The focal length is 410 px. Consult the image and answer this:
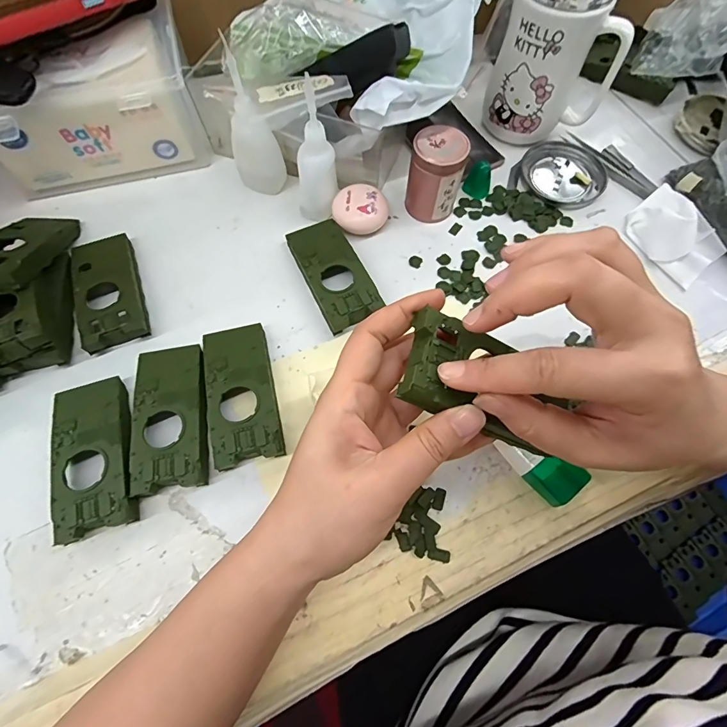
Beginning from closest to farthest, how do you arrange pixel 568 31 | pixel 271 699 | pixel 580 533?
1. pixel 271 699
2. pixel 580 533
3. pixel 568 31

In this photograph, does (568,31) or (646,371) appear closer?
(646,371)

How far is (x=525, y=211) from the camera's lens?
0.373 m

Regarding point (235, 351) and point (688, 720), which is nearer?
point (688, 720)

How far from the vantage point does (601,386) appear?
154 millimetres

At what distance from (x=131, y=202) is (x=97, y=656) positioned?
356 mm

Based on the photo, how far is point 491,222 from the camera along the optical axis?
0.372 m

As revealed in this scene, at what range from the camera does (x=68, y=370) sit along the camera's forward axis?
31.1 cm

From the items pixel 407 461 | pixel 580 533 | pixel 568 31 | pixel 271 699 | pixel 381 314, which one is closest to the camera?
pixel 407 461

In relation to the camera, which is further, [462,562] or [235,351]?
[235,351]

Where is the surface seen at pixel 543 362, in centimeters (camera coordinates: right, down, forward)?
(7.0, 0.0, 15.9)

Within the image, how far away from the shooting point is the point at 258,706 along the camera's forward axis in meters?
0.232

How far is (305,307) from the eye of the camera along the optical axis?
1.096ft

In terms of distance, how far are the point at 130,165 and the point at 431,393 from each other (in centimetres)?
36.6

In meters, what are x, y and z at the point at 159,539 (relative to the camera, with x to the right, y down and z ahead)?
(-0.134, 0.115, 0.267)

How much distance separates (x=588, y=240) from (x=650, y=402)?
66 millimetres

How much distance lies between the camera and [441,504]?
0.276m

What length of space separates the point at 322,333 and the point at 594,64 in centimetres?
43.0

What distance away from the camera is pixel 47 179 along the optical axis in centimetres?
36.6

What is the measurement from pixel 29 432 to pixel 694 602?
0.708 meters

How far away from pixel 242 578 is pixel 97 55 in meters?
0.409

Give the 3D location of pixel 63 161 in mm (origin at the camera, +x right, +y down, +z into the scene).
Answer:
(-262, -176, 357)

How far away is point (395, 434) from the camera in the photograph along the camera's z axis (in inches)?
8.55
